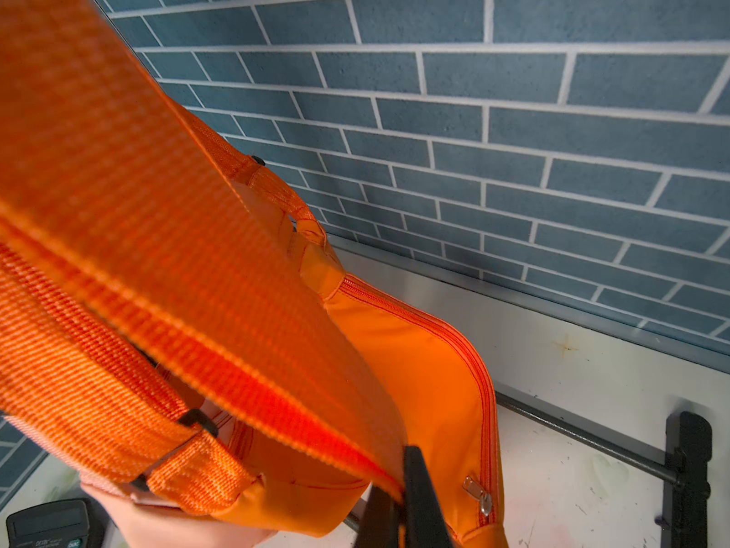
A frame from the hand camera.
Question: How far is the point at (x=193, y=466) from where the picture was taken? Use a full sentence.
Answer: The point at (x=193, y=466) lies at roughly 13.3 centimetres from the camera.

Question: Estimate the camera's range to the point at (x=190, y=517). Use a full sentence.
Answer: In camera coordinates, the point at (x=190, y=517) has a depth of 16.6 centimetres.

Question: i need the depth for the point at (x=660, y=490)
Use a full sentence.
Answer: In this image, the depth of the point at (x=660, y=490) is roughly 28.0 centimetres.

Question: What's the depth to the point at (x=575, y=106)? Use a full sentence.
Answer: Relative to the camera, the point at (x=575, y=106) sits at a depth of 23.8 centimetres.

Question: Find the depth of the point at (x=421, y=473). Use a full sentence.
Answer: Judging by eye, the point at (x=421, y=473) is 7.8 centimetres from the camera.

